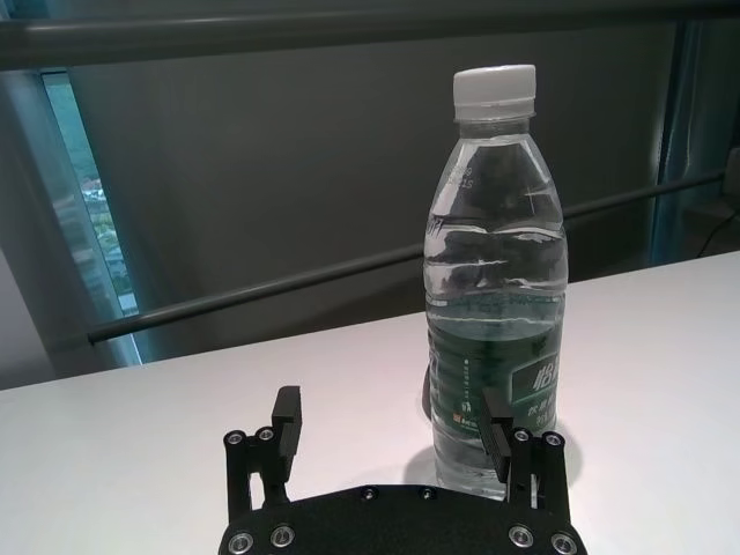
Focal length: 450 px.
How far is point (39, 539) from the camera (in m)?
0.253
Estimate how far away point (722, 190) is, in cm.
86.9
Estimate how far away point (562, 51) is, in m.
0.821
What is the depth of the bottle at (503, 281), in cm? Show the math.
Physical span ≈ 5.5 cm
Edge pixels: (424, 281), (565, 281)
Span in pixels = 565 - 424 = 141 px
Distance from the camera = focal length × physical span / span in pixels = 450 × 5.5 / 141 = 17.6 cm
